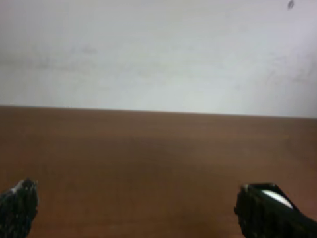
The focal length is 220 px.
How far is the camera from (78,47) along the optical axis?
55.2 centimetres

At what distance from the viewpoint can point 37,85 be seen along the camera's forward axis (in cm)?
57.6

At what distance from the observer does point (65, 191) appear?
35.9 centimetres

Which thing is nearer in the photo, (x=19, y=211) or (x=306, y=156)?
(x=19, y=211)

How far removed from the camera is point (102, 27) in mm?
544

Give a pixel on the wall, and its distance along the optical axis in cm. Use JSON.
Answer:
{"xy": [140, 53], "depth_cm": 59.2}

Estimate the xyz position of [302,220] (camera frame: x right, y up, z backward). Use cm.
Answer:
(4.4, -3.1, -6.9)

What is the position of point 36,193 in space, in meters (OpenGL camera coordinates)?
(-0.054, -0.033, -0.090)

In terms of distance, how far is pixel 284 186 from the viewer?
0.457 meters

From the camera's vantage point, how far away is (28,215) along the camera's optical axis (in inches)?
3.31

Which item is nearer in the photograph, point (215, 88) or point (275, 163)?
point (275, 163)

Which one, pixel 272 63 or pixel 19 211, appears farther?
pixel 272 63

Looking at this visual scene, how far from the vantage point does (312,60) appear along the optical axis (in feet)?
2.306

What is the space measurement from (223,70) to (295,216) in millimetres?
636

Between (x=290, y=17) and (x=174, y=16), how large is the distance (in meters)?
0.332

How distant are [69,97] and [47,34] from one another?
0.579ft

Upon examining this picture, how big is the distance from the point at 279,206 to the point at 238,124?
2.103ft

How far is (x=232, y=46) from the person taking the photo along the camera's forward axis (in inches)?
24.92
